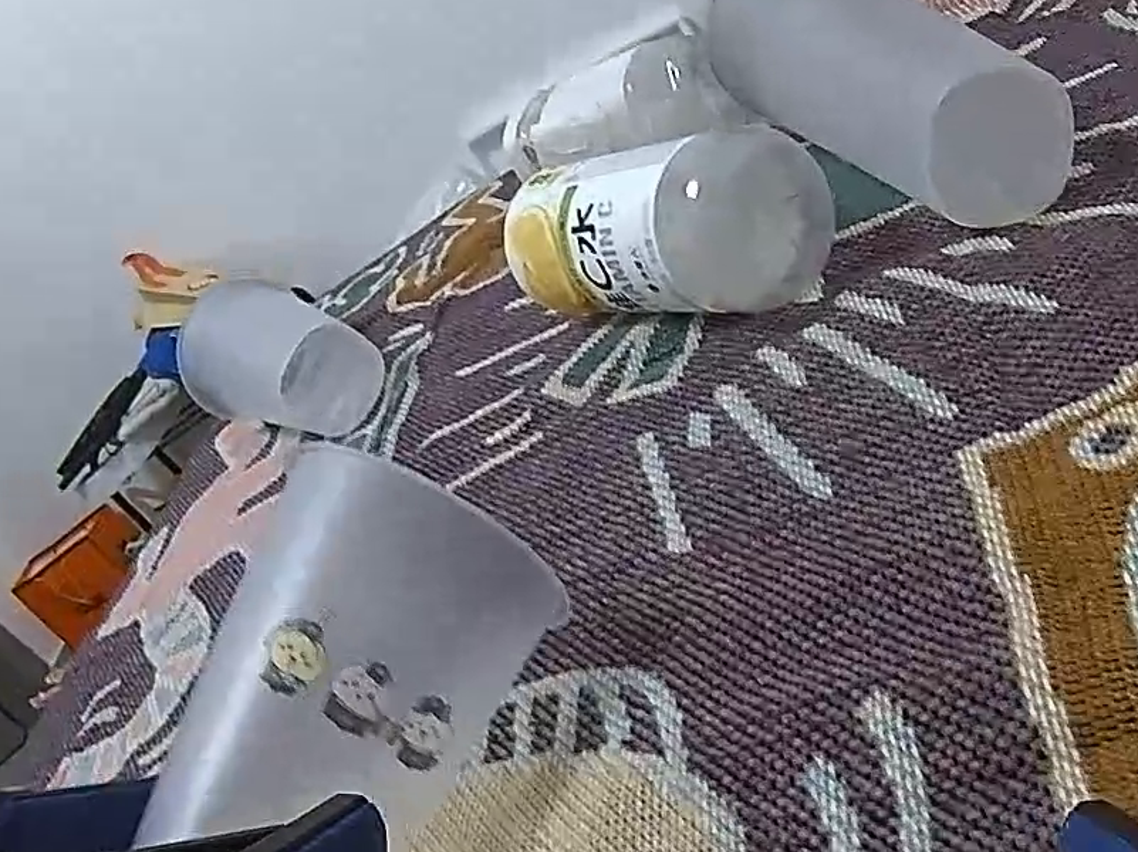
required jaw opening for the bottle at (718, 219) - 2.2 in
